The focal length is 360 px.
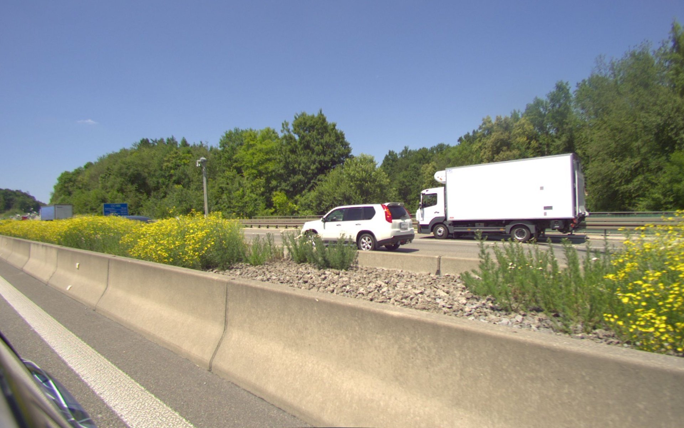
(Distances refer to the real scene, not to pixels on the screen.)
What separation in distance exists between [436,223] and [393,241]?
1.54 metres

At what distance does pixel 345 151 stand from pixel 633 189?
27537 mm

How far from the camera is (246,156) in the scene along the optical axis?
54705 mm

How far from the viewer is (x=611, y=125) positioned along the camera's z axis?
33.5 metres

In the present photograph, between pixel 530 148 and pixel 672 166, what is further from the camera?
pixel 530 148

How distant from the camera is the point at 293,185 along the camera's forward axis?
3590cm

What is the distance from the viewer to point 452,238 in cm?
1030

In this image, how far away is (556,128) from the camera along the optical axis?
5302 cm

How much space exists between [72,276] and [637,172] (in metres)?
17.0

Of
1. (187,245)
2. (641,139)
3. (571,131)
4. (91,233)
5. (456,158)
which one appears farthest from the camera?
(456,158)

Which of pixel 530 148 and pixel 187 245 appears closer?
pixel 187 245

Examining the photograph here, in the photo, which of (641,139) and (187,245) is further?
(641,139)

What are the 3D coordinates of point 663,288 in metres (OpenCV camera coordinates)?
(2.15, 0.48, 2.34)

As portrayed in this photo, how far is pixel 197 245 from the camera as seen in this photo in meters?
5.32

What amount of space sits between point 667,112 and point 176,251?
3645 cm

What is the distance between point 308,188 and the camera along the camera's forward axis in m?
35.4

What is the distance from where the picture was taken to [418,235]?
11.0m

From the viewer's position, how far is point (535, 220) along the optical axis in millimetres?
14617

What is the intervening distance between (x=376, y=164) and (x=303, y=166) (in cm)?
755

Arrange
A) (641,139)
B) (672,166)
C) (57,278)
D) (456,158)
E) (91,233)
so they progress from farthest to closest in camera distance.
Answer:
(456,158), (641,139), (672,166), (91,233), (57,278)

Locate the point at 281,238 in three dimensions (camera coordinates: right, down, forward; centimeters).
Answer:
(-93, 41, 601)

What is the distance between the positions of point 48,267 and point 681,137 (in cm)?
3877

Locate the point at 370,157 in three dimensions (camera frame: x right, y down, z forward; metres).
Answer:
(3.01, -4.83, 31.99)
